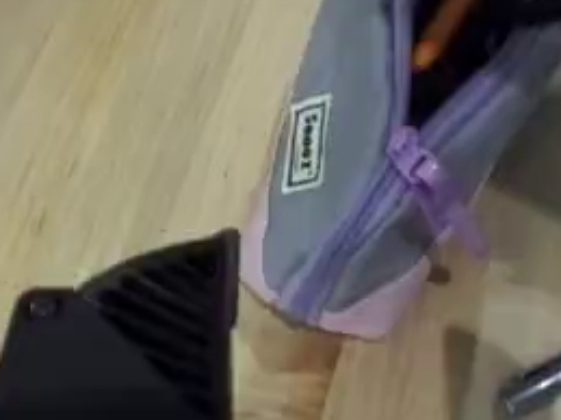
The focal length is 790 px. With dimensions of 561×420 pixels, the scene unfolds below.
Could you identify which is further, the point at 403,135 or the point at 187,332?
the point at 403,135

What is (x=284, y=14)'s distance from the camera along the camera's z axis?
1.328 feet

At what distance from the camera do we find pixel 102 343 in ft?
0.428

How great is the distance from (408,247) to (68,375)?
202mm

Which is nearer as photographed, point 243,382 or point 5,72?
point 243,382

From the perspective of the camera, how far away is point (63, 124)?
0.378m

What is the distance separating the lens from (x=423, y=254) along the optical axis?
0.325m

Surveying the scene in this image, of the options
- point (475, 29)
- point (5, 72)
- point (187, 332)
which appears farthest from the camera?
point (5, 72)

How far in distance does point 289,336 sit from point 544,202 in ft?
0.447

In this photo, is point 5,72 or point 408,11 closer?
point 408,11

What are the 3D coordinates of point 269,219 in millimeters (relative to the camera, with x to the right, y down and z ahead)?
(-5, 4, 324)

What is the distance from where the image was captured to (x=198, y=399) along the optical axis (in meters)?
0.120

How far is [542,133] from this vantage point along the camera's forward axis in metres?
0.388

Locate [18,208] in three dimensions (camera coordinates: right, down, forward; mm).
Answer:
(-122, 0, 361)

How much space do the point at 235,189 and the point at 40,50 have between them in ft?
0.406

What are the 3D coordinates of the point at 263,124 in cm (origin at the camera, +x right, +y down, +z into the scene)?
(-0.9, -4.1, 38.2)

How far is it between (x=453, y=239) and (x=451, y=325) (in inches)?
1.59

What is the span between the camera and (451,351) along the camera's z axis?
348 mm

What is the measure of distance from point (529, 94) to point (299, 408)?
15.7cm

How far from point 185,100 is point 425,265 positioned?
0.141 metres

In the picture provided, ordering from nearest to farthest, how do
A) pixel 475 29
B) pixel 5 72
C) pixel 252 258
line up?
1. pixel 475 29
2. pixel 252 258
3. pixel 5 72

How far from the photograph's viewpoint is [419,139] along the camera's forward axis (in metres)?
0.278

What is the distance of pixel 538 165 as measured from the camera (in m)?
0.382
